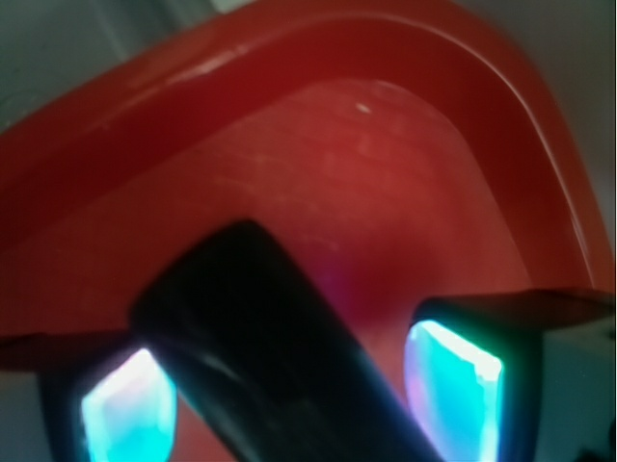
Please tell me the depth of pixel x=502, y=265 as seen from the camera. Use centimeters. 8.9 cm
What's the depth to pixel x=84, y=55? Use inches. 3.0 in
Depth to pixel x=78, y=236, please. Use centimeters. 7.3 cm
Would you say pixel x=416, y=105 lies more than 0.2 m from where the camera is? No
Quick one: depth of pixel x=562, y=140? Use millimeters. 82 mm
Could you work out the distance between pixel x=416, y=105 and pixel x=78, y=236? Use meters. 0.092 m
